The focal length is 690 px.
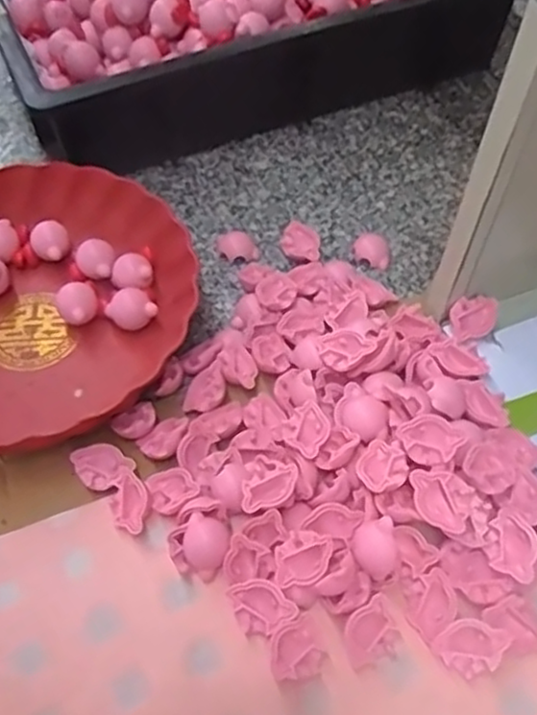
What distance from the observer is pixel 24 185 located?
52.5cm

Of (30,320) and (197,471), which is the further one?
(30,320)

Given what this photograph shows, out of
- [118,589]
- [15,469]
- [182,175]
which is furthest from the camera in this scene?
[182,175]

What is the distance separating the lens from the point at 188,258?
47.8 cm

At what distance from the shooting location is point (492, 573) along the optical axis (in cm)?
36.9

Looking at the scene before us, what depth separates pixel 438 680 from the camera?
0.352 metres

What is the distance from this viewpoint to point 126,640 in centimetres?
36.0

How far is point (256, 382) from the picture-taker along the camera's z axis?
45.7cm

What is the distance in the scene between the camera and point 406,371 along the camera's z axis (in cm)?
45.3

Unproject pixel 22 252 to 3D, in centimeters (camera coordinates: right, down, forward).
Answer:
(-18.2, -7.6, 51.2)

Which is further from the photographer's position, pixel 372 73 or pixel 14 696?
pixel 372 73

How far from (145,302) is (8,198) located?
5.83 inches

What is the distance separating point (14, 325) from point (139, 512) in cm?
18.1

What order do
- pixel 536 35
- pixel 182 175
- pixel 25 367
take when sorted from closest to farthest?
pixel 536 35 → pixel 25 367 → pixel 182 175

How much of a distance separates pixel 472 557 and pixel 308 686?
113mm

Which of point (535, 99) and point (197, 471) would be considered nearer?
point (535, 99)

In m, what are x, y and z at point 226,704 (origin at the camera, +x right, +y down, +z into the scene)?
(-0.022, 0.177, 0.337)

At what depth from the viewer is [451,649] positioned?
35.1 centimetres

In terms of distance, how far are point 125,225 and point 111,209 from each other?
16mm

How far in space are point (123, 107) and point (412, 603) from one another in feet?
1.304

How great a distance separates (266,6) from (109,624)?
486 mm

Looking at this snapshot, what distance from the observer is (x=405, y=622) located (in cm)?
36.5

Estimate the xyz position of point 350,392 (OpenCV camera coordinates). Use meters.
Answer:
(0.049, 0.022, 0.425)
